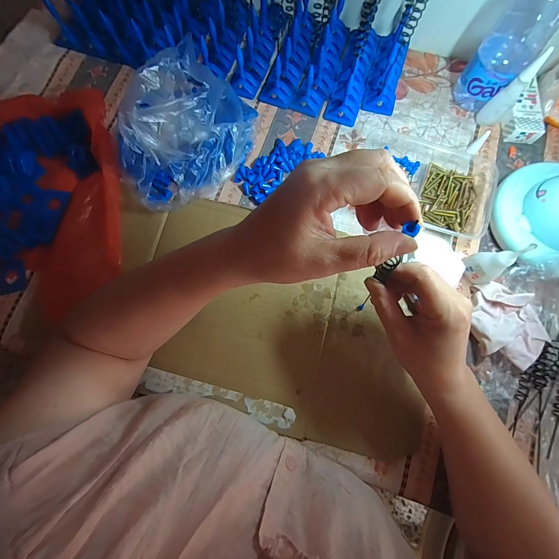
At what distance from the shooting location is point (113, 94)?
0.423 meters

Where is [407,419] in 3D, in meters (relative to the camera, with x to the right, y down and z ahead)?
(0.143, 0.155, 0.308)

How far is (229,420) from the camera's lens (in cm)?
26.8

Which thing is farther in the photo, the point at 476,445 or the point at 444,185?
the point at 444,185

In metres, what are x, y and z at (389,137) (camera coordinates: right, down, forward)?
(0.156, -0.202, 0.395)

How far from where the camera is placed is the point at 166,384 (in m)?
0.326

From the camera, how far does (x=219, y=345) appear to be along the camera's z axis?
0.327m

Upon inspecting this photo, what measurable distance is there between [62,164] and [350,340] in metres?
0.459

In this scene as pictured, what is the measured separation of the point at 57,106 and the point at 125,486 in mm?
493

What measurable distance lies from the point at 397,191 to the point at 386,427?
27.0 cm

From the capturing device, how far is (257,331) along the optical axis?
1.087 feet

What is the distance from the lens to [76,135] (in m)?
0.381

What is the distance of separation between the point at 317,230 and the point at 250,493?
215 mm

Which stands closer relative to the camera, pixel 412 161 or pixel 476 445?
pixel 476 445

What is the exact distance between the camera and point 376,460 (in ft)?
1.000

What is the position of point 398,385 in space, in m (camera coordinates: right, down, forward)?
(0.134, 0.119, 0.313)

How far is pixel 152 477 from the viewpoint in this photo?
195mm

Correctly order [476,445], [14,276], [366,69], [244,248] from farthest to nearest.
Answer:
[366,69] > [14,276] > [476,445] > [244,248]

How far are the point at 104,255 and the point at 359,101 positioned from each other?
16.08 inches

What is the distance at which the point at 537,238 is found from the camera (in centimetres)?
32.1

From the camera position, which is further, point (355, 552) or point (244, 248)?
point (355, 552)

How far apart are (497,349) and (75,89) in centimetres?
66.6

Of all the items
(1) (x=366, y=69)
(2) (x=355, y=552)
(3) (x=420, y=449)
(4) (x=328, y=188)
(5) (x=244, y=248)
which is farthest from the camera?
(1) (x=366, y=69)
